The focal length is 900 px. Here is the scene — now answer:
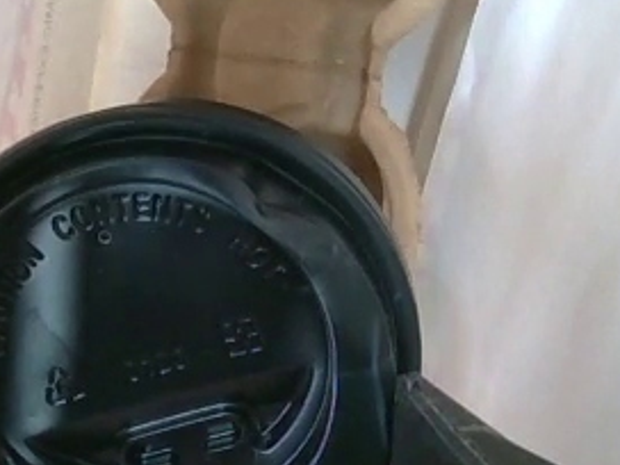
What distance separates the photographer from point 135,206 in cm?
13.2

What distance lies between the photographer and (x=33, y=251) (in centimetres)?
13.3

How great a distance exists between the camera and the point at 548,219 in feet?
0.960

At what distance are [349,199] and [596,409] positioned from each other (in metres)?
0.189

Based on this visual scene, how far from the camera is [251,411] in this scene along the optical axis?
0.142 metres

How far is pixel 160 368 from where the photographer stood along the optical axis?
0.140 m

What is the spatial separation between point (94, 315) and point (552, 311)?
19.4 centimetres

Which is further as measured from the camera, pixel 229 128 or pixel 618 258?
pixel 618 258

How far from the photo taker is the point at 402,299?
0.468ft

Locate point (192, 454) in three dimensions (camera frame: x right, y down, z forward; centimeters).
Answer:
(-1.9, 3.6, 14.3)

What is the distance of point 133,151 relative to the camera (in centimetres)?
13.2

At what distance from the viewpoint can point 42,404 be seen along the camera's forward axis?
0.140 m

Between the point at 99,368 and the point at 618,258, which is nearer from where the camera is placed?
the point at 99,368

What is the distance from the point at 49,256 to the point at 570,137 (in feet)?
0.650

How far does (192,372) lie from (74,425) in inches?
0.85

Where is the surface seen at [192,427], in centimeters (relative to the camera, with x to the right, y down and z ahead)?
(-1.9, 3.2, 14.2)

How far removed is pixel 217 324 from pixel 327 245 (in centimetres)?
2.1

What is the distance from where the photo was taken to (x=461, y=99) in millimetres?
295

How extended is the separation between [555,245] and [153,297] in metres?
0.186

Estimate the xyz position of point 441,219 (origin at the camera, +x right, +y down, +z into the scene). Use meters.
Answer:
(0.042, -0.004, 0.301)

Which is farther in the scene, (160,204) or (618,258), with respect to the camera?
(618,258)
